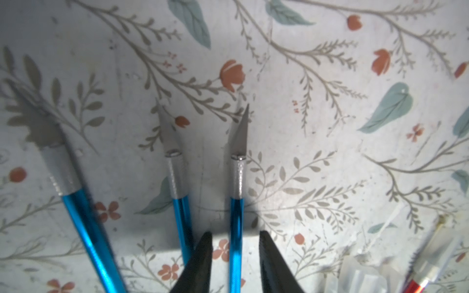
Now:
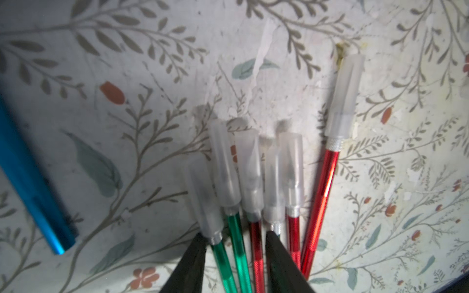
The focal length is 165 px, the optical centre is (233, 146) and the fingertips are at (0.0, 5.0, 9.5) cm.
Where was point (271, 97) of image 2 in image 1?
[386, 243]
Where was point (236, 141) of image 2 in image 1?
[354, 268]
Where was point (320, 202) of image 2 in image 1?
out of view
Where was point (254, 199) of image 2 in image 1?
out of view
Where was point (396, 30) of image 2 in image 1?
out of view
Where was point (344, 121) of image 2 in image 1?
[434, 270]
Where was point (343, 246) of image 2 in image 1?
out of view
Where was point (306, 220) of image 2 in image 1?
out of view
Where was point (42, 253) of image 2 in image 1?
out of view
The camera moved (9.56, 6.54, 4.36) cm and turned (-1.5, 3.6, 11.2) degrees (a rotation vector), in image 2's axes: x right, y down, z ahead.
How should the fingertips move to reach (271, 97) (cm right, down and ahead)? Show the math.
In image 1: (386, 243)
Lens distortion: small
Without the rotation = (386, 243) rotated by (1.5, -3.6, -11.2) degrees = (380, 204)
Disparity in x = 380 - 271 = 109 px
Pixels from centre = 380 - 233 = 147 px
Depth = (focal length · move right - pixels from centre · move ahead) / disparity = (165 · 9.56 - 147 · 4.36) / 109 = (1577.4 - 640.92) / 109 = 936.48 / 109 = 8.6 cm
Right of the camera ≈ 2.0 cm
Down from the camera ≈ -2.4 cm
From the fingertips = (right, down, depth) - fingertips = (2.0, -2.4, 8.6) - (0.0, 5.0, 9.5) = (2.0, -7.4, -0.9) cm
If I closed now, would that point be between the fingertips? no
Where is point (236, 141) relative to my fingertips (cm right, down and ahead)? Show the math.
In image 1: (354, 268)
Lens distortion: small
Without the rotation = (354, 268) rotated by (1.5, -3.6, -11.2) degrees = (356, 233)
Disparity in x = 356 - 236 = 120 px
Pixels from centre = 356 - 233 = 123 px
Depth = (focal length · move right - pixels from centre · move ahead) / disparity = (165 · 9.56 - 123 · 4.36) / 120 = (1577.4 - 536.28) / 120 = 1041.12 / 120 = 8.7 cm
Right of the camera = (x - centre x) · depth / focal length = (236 - 233) · 8.7 / 165 = 0.2 cm
Down from the camera = (y - centre y) · depth / focal length = (141 - 146) · 8.7 / 165 = -0.3 cm
From the fingertips = (right, down, depth) - fingertips = (0.2, -0.3, 8.7) - (0.0, 5.0, 9.5) = (0.2, -5.3, -0.8) cm
If I closed now, would that point be between the fingertips? no
